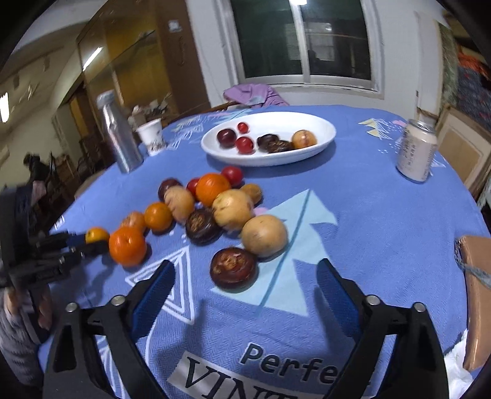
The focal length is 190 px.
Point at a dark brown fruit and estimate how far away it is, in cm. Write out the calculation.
Location: (233, 269)
Edge pixels: (210, 265), (256, 272)
Span in the image = √((256 - 210)² + (272 - 265)²) = 47 px
True span ≈ 4.0 cm
Distance = focal length · true span / span in the image = 190 · 4.0 / 47 = 16.2 cm
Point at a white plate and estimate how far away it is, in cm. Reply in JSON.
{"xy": [267, 159], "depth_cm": 25.4}
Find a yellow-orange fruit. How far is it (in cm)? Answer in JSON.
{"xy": [97, 235], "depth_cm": 17.8}
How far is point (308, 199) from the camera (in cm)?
22.7
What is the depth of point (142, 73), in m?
1.001
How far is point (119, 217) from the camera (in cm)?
27.1
